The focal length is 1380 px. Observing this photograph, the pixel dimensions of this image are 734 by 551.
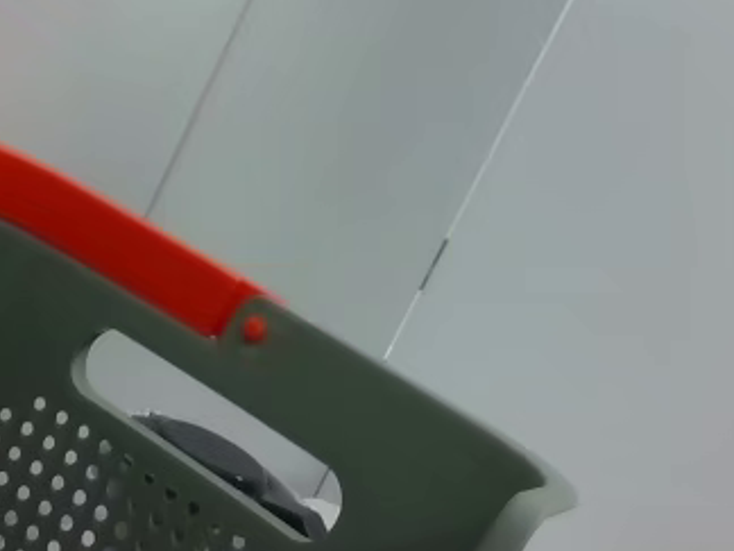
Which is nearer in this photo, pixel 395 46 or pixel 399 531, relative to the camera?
pixel 399 531

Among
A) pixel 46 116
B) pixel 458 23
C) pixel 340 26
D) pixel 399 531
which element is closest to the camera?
pixel 399 531

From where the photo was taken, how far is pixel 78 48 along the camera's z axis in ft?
1.85

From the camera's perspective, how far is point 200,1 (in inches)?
24.19

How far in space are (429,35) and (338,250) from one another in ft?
0.46

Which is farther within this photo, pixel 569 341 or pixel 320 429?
pixel 569 341

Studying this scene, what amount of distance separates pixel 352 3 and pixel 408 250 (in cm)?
24.3

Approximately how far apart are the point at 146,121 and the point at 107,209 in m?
0.15

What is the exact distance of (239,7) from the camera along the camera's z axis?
64.1cm

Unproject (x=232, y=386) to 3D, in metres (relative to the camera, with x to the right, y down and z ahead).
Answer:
(-0.045, 0.037, 0.461)

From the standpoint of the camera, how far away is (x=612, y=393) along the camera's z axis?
0.92 metres

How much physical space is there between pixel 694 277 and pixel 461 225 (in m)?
0.16

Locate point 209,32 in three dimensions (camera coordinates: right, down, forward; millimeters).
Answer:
(-72, -112, 632)

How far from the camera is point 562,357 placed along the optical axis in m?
0.94

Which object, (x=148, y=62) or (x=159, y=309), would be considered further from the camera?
(x=148, y=62)

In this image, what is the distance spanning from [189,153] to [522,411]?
1.225ft

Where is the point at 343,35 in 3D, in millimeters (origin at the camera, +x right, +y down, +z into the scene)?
(-12, -127, 730)

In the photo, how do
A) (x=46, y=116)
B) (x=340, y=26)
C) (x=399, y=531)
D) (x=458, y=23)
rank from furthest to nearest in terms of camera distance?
(x=458, y=23)
(x=340, y=26)
(x=46, y=116)
(x=399, y=531)

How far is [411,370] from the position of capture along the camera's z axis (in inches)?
38.67

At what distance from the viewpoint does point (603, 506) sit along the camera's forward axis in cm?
92.4

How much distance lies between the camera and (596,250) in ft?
3.04

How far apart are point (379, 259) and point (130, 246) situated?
428 millimetres

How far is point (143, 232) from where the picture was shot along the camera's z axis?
18.92 inches
